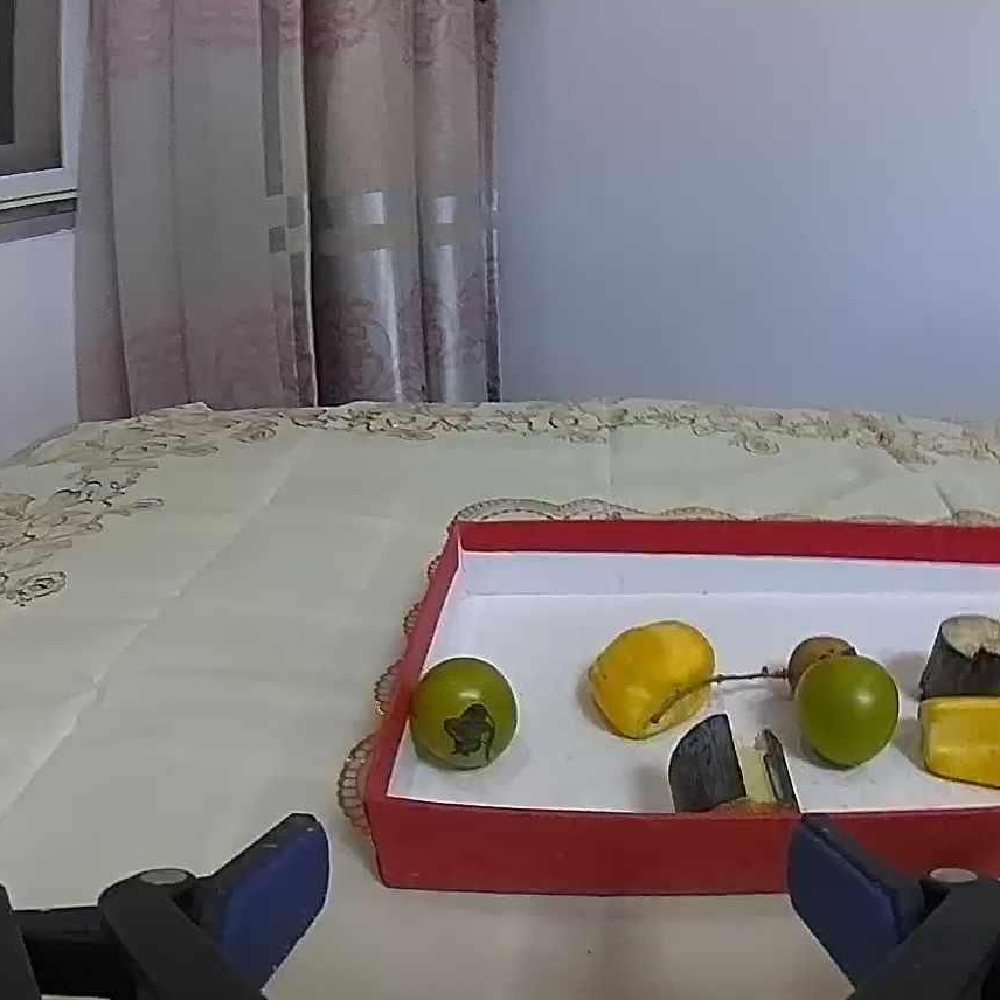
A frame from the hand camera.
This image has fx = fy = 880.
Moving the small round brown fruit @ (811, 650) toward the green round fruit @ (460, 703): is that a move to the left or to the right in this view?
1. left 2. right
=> 1.
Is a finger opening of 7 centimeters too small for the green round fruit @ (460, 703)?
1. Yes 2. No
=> 2.
